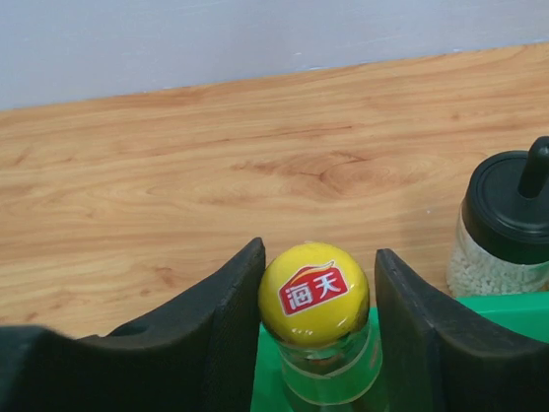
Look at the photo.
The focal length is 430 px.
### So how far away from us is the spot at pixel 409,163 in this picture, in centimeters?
The spot at pixel 409,163 lies at roughly 37.4 cm from the camera.

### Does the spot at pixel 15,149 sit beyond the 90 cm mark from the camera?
Nope

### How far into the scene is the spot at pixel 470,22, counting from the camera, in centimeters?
The spot at pixel 470,22 sits 41.5 cm from the camera.

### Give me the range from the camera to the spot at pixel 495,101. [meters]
The spot at pixel 495,101 has a depth from the camera of 0.392 m.

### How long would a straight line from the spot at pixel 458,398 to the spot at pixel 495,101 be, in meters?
The spot at pixel 458,398 and the spot at pixel 495,101 are 0.400 m apart.

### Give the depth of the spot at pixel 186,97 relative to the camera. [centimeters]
The spot at pixel 186,97 sits 49.5 cm from the camera.

